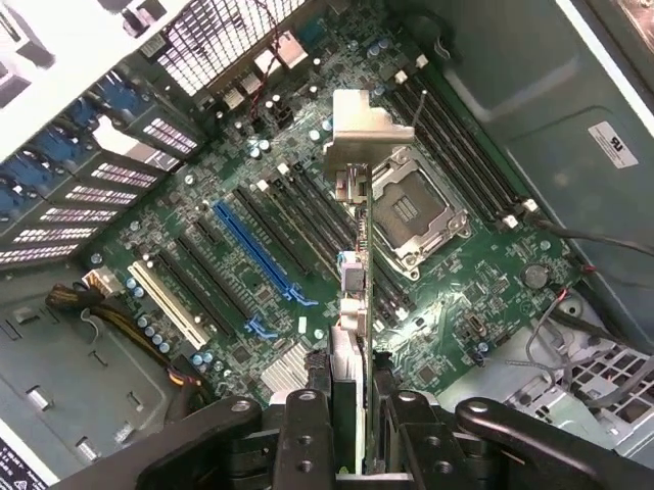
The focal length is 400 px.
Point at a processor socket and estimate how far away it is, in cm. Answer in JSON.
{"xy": [419, 214], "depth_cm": 33.0}
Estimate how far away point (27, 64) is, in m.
0.327
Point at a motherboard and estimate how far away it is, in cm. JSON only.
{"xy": [226, 257], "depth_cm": 33.0}
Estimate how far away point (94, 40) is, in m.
0.173
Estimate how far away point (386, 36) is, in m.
0.322
